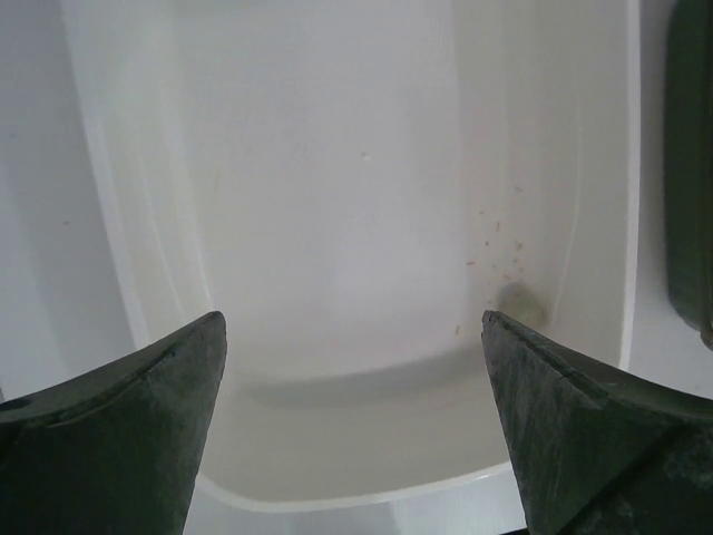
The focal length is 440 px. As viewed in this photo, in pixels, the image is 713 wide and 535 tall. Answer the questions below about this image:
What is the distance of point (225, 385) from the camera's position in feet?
1.156

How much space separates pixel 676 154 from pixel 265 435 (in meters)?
0.412

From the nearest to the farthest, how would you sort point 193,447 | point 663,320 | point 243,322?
point 193,447
point 243,322
point 663,320

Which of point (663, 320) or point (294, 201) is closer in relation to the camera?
point (294, 201)

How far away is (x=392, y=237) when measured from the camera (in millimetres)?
358

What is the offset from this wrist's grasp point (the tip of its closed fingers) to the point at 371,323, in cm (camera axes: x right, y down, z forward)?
(1.2, 2.8, 21.7)

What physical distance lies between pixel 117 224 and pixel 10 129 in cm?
15.0

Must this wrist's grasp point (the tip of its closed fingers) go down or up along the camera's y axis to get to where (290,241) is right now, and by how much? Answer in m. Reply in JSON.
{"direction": "up", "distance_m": 0.040}

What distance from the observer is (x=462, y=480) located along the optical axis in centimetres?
30.2

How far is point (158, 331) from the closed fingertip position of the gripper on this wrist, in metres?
0.173

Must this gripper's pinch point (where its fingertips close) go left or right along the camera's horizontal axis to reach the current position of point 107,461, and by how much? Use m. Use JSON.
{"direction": "left", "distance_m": 0.044}

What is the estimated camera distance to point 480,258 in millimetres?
372

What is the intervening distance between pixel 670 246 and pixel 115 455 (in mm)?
456

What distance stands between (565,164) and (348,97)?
0.586 ft

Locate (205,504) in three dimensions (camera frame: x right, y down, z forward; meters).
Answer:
(-0.134, 0.205, 0.374)

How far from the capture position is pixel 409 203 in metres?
0.355

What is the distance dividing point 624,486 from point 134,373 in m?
0.095

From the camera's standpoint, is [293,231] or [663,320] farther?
[663,320]

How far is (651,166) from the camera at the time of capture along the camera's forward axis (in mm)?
385

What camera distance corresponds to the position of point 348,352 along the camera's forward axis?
36.7 cm

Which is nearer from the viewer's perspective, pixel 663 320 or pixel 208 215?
pixel 208 215

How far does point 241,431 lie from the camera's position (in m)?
0.334

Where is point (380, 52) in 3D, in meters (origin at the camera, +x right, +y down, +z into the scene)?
(0.016, -0.166, 0.333)

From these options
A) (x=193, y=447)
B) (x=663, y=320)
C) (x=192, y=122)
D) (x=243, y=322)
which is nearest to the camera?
(x=193, y=447)

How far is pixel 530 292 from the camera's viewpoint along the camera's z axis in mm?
379

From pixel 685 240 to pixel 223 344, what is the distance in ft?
1.289

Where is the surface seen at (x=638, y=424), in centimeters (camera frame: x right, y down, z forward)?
(4.3, 2.4, 6.6)
